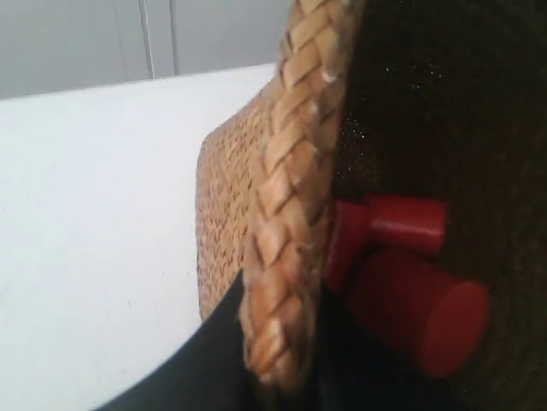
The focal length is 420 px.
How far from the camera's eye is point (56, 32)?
534mm

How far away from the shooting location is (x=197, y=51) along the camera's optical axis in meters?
0.633

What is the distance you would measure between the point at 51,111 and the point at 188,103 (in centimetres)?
18.4

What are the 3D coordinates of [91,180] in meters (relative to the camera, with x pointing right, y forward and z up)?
(-0.210, 0.494, 0.007)

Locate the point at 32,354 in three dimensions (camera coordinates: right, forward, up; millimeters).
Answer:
(-195, 347, -137)

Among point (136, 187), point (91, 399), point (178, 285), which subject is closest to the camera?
point (91, 399)

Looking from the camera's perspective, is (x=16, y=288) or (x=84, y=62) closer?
(x=16, y=288)

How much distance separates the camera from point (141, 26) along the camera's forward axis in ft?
1.879

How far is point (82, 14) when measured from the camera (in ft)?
1.748

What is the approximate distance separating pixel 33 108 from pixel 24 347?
0.349 metres

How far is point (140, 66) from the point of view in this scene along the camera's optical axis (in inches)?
24.00

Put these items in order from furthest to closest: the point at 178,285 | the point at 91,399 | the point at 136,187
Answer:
the point at 136,187 → the point at 178,285 → the point at 91,399

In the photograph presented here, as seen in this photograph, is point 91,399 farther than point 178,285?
No

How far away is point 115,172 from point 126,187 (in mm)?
31

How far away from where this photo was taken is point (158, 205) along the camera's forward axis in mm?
477

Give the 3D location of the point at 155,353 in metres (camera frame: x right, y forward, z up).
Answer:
(-0.098, 0.359, -0.141)

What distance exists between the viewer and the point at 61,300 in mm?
383

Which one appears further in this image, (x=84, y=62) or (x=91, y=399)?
(x=84, y=62)

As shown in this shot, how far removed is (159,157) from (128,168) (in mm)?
41

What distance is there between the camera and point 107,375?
0.342 m

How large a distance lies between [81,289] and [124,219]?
9.0 centimetres

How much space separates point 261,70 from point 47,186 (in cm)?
39.2

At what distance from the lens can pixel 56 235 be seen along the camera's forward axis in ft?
1.416
